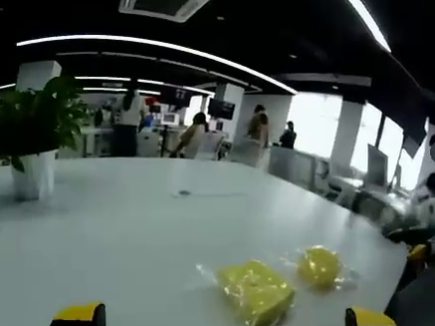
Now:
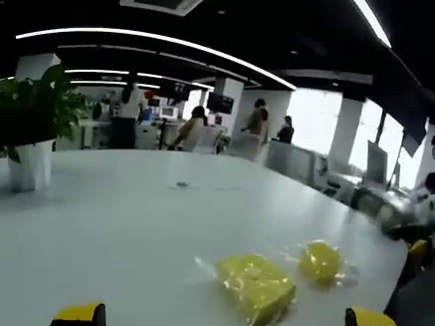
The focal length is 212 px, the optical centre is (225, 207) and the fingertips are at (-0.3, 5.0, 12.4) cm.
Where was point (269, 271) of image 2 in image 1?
[267, 277]
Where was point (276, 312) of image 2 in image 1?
[275, 317]
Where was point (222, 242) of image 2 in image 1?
[223, 249]
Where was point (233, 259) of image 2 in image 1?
[234, 267]
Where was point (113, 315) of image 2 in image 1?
[114, 316]
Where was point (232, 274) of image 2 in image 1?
[232, 281]
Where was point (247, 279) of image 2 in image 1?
[246, 286]
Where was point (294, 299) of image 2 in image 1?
[292, 304]
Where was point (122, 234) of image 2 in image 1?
[126, 242]
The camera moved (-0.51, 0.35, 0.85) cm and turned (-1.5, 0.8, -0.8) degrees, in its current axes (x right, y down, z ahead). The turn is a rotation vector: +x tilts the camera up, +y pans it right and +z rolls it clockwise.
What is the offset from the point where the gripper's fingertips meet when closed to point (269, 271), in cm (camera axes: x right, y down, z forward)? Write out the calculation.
In image 1: (267, 277)
Lens distortion: small
Without the rotation = (267, 277) rotated by (1.5, -0.8, 0.8) degrees = (263, 271)
Parallax in x = 263 - 269 = -6 px, too small to triangulate
Depth ~ 27.0 cm
Right of the camera ~ 5.9 cm
Down from the camera ~ 8.6 cm
From the fingertips = (right, down, depth) - fingertips = (5.9, 8.6, 27.0) - (-0.3, 5.0, 12.4) = (6.2, 3.6, 14.6) cm
Between the fingers? no
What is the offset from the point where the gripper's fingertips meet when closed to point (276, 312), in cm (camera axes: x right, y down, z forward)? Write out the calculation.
In image 1: (275, 317)
Lens distortion: too large to triangulate
Depth ~ 23.2 cm
Right of the camera ~ 6.2 cm
Down from the camera ~ 12.9 cm
From the fingertips = (right, down, depth) - fingertips = (6.2, 12.9, 23.2) - (-0.3, 5.0, 12.4) = (6.5, 7.9, 10.8) cm
Between the fingers? no
